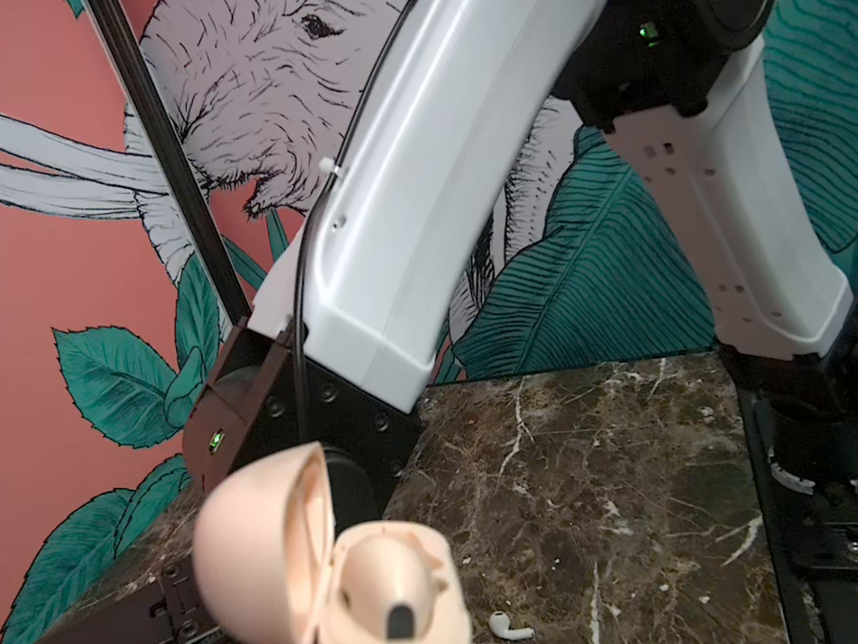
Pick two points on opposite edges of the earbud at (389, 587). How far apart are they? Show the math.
Physical size ≈ 1.3 cm
Opposite edges: (340, 587), (433, 587)
Apparent size = 433 - 340 = 93 px
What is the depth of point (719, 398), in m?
0.567
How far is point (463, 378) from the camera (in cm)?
89.3
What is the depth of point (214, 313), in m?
0.967
